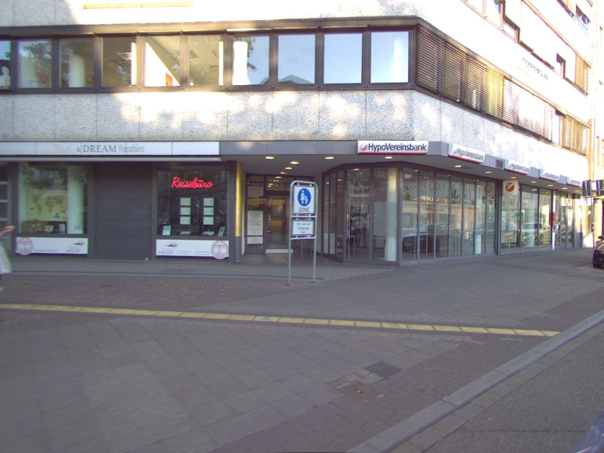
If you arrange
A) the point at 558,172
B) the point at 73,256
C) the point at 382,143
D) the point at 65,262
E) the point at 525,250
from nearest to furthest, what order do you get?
1. the point at 382,143
2. the point at 65,262
3. the point at 73,256
4. the point at 558,172
5. the point at 525,250

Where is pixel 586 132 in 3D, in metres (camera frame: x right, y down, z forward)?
(15.59, -4.96, 19.86)

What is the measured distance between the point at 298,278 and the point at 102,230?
7.11 metres

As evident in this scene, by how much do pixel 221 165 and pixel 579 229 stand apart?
67.7 ft

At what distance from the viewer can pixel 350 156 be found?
10.7 m

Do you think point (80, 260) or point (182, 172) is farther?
point (182, 172)

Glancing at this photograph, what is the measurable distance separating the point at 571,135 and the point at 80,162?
72.4 feet

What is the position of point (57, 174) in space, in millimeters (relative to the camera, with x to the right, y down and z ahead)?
(-8944, -1845, 14080)

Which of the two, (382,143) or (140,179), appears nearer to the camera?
(382,143)

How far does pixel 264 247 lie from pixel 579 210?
61.1ft

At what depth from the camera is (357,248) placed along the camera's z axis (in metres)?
16.9

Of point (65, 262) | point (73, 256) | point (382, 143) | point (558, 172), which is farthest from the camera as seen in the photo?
point (558, 172)

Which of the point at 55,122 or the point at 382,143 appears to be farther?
the point at 55,122

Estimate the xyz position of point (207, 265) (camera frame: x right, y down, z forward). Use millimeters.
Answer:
(-2637, 1064, 10622)

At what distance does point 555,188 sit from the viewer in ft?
60.9

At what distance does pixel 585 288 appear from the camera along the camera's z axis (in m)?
8.16

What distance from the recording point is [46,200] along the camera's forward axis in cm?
1275

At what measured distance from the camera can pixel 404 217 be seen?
36.4 ft

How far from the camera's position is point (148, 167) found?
11868 millimetres

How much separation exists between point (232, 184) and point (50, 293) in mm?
5672

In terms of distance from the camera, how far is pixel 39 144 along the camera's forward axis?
10.9 metres

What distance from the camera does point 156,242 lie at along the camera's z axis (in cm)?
1179

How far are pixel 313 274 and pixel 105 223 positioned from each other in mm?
7156
